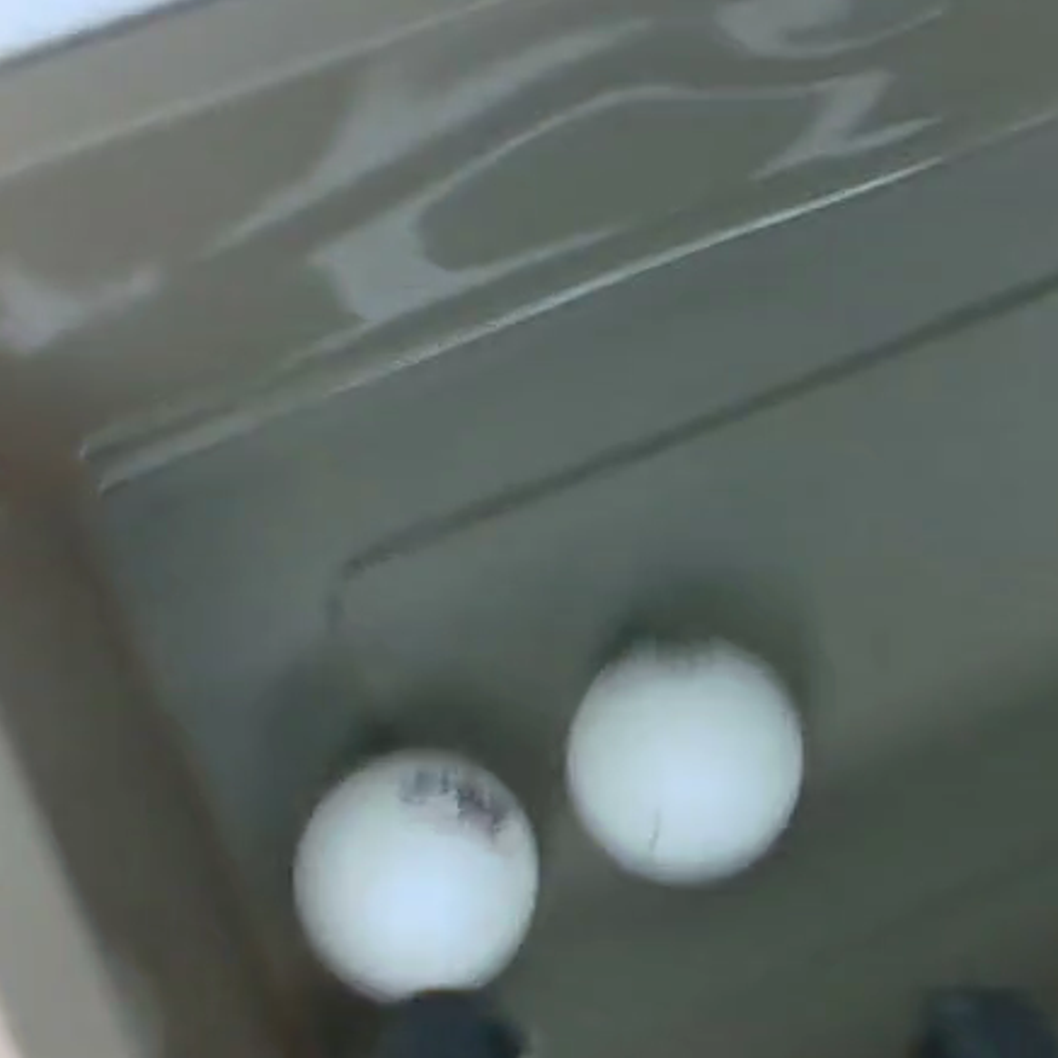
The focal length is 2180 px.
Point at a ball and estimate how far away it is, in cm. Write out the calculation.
Position in the image: (417, 858)
Endpoints: (294, 892), (535, 853)
Size in the image = √((535 − 294)² + (892 − 853)²) = 244 px
True size ≈ 3.8 cm
Distance from the camera = focal length × true size / size in the image = 2180 × 3.8 / 244 = 34.0 cm
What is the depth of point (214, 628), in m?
0.374
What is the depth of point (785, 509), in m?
0.395
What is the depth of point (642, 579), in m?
0.388
